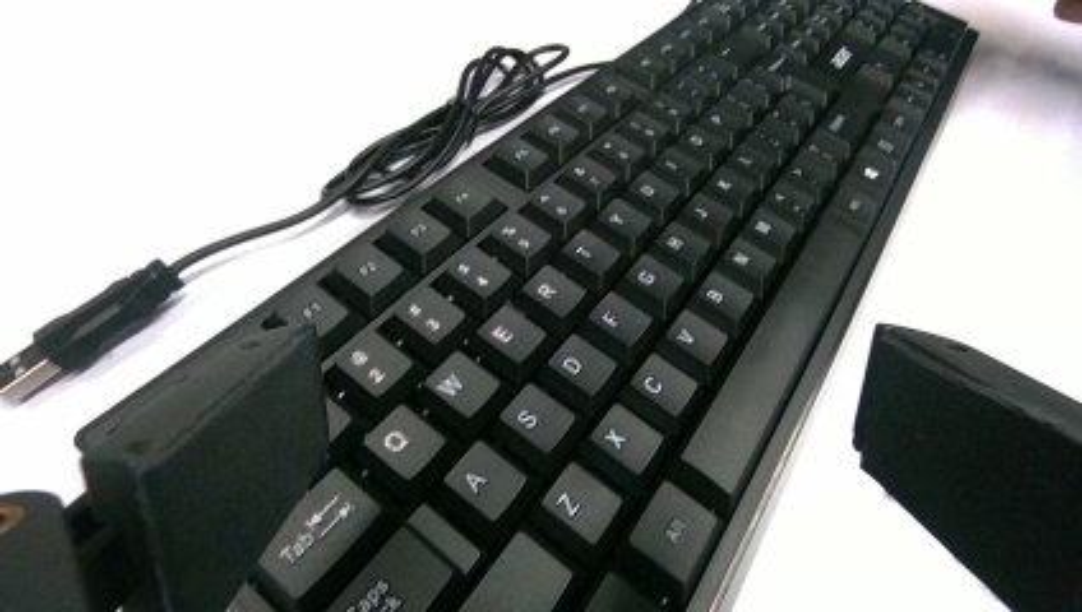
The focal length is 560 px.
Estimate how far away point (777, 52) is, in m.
0.256
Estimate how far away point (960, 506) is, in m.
0.066
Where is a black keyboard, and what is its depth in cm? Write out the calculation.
Location: (580, 320)
Edge pixels: (487, 149), (752, 536)
Size in pixels = √((752 − 487)² + (536 − 149)²) = 469 px
Actual size ≈ 13.7 cm
Distance from the camera = focal length × actual size / size in pixels = 560 × 13.7 / 469 = 16.4 cm
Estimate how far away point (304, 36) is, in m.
0.252
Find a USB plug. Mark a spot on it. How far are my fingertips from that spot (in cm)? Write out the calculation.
Where the fingertips would meet: pixel (588, 342), depth ≈ 11.4 cm
USB plug: pixel (80, 335), depth ≈ 13.9 cm
Ahead = object depth − fingertip depth = 13.9 − 11.4 = 2.5 cm
Right of the fingertips ≈ -12.7 cm
Down from the fingertips ≈ 0.0 cm
Straight-line distance = √(ahead² + right² + down²) = √(2.5² + (-12.7)² + 0.0²) = 12.9 cm
